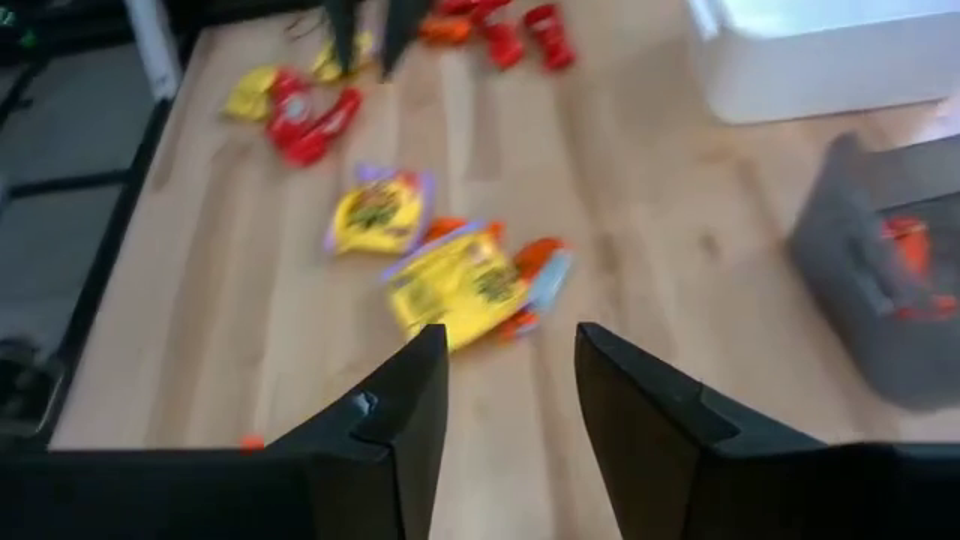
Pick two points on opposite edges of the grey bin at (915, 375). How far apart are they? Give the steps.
Physical span: about 13.0 cm
Edges: (874, 153), (874, 386)
Apparent span = 386 - 153 = 233 px
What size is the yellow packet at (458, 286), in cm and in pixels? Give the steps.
Physical span: about 7.8 cm
Edges: (402, 325), (505, 255)
Apparent span = sqrt((505 - 402)^2 + (325 - 255)^2) = 125 px
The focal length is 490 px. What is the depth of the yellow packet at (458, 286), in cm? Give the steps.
Depth = focal length * physical span / apparent span = 490 * 7.8 / 125 = 30.6 cm
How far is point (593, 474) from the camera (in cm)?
26.1
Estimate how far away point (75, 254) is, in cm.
39.5
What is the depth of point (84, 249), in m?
0.396
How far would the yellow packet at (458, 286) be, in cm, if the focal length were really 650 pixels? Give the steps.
Depth = focal length * physical span / apparent span = 650 * 7.8 / 125 = 40.6 cm
